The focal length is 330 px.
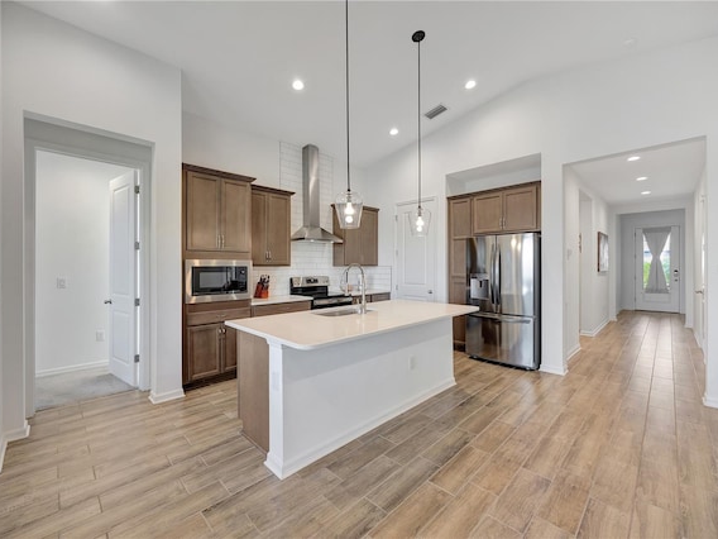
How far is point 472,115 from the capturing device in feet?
15.5

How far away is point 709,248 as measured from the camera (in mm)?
3076

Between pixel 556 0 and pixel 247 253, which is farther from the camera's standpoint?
pixel 247 253

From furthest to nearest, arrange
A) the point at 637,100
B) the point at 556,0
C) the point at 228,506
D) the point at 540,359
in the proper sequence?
the point at 540,359 → the point at 637,100 → the point at 556,0 → the point at 228,506

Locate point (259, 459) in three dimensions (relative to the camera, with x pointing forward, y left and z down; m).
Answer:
(2.22, 0.68, 1.30)

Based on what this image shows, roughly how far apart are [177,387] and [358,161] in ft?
14.9

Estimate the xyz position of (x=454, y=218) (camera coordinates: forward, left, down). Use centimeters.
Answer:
(507, -147, -79)

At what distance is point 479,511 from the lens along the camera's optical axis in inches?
69.3

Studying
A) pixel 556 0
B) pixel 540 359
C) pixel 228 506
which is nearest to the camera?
pixel 228 506

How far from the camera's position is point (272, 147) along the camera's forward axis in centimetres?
485

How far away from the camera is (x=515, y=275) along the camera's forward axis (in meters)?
4.20

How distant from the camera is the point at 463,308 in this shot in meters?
3.34

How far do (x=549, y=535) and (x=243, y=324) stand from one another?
2.15 metres

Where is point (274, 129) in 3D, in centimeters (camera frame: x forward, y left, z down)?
(458, 118, -196)

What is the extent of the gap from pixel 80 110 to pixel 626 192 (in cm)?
849

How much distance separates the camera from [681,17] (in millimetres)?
2850

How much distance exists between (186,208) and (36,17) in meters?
1.72

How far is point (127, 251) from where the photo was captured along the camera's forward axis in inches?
142

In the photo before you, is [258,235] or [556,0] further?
[258,235]

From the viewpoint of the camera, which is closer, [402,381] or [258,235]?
[402,381]

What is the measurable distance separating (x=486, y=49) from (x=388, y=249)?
3.30 m

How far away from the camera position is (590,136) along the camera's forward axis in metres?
3.69

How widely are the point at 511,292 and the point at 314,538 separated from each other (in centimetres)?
359
